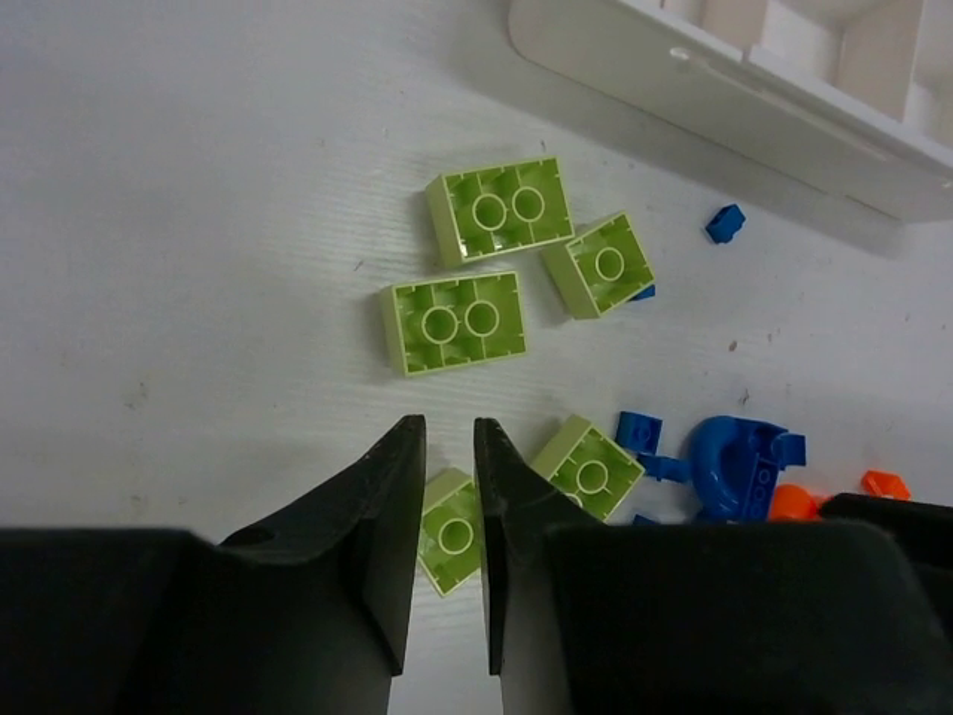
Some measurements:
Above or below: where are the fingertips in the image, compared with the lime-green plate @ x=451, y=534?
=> Above.
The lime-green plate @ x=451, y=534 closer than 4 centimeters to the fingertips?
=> Nope.
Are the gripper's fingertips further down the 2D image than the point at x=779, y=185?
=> Yep.
